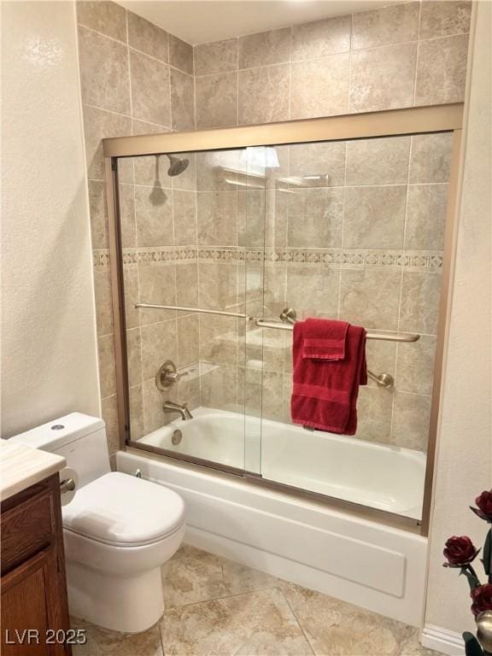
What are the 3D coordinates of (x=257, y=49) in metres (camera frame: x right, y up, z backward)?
(0.06, 1.45, -2.46)

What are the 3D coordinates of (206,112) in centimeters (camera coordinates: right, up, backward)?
(-23, 123, -270)

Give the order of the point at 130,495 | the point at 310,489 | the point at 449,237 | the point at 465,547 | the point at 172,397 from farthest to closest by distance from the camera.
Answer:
1. the point at 172,397
2. the point at 310,489
3. the point at 130,495
4. the point at 449,237
5. the point at 465,547

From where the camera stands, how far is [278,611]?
6.05 feet

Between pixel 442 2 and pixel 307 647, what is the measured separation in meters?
2.63

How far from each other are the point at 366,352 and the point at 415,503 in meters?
0.73

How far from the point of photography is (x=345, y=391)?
1.97 meters

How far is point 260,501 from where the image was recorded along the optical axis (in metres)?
2.00

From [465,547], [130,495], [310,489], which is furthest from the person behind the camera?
[310,489]

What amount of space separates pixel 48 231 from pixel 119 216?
41cm

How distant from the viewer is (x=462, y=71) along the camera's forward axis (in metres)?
2.04

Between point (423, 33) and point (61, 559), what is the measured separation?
8.09 ft

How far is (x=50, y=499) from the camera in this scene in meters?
1.29

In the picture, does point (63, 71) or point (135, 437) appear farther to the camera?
point (135, 437)

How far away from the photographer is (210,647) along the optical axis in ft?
5.54

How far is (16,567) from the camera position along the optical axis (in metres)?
1.21

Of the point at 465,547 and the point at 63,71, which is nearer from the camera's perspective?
the point at 465,547

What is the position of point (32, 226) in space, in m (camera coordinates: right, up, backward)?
(-0.84, 0.40, -1.85)

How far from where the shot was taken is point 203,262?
265 cm

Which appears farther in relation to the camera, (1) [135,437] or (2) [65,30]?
(1) [135,437]

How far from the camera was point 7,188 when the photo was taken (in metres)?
1.74

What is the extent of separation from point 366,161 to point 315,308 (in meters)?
0.73

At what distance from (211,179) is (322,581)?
1870 mm
